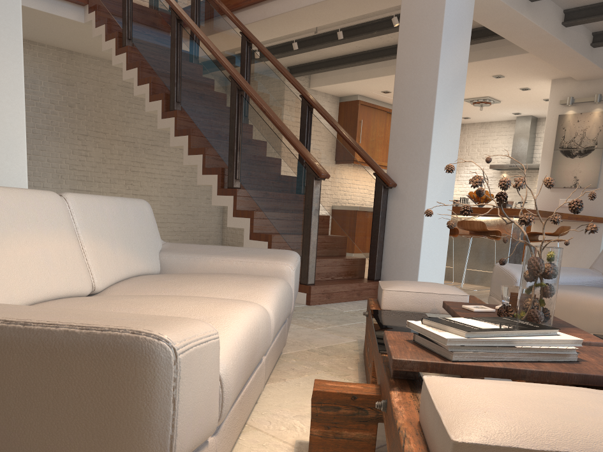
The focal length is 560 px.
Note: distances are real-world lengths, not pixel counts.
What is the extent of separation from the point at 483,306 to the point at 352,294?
8.62 ft

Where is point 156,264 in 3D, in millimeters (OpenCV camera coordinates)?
(-720, 190, 2769)

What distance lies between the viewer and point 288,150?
188 inches

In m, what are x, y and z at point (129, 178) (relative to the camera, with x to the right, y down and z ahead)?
(-2.79, -0.76, 9.29)

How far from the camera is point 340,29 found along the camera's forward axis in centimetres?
754

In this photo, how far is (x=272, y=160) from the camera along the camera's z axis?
4.90m

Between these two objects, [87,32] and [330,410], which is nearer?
[330,410]

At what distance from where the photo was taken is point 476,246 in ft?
22.4

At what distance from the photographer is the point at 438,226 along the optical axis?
5.09 metres

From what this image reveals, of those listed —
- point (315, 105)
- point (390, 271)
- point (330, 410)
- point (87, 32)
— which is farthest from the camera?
point (87, 32)

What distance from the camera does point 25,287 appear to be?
64.5 inches

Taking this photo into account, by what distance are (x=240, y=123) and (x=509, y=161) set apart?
314 inches

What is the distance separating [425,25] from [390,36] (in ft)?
9.16

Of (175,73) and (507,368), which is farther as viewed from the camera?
(175,73)

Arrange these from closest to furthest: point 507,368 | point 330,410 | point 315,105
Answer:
1. point 507,368
2. point 330,410
3. point 315,105

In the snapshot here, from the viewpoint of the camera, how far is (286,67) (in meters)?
9.52

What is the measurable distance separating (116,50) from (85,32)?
4.09ft

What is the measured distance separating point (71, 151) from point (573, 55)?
688 centimetres

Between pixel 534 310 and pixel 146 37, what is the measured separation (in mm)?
5613

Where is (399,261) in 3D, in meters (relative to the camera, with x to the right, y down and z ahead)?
(0.89, 0.33, 5.08)

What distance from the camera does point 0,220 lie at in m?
1.64

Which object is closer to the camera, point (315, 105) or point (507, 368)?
point (507, 368)

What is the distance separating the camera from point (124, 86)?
9.21 meters
